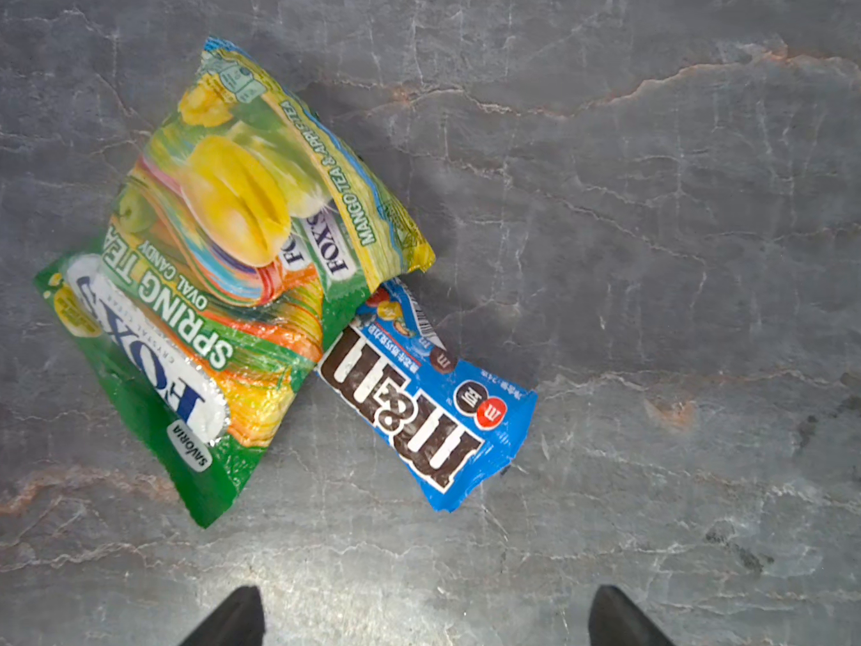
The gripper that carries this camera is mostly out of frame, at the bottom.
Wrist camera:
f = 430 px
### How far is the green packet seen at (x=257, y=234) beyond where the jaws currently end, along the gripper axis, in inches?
I'd say 4.1 in.

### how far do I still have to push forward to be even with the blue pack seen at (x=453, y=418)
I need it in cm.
Still 8.3 cm.

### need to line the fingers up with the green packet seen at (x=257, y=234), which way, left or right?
The green packet seen at (x=257, y=234)? left.

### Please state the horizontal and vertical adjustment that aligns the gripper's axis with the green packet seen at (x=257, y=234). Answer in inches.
It's 2.4 in left and 2.2 in up.

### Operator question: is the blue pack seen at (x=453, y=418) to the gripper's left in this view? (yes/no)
no

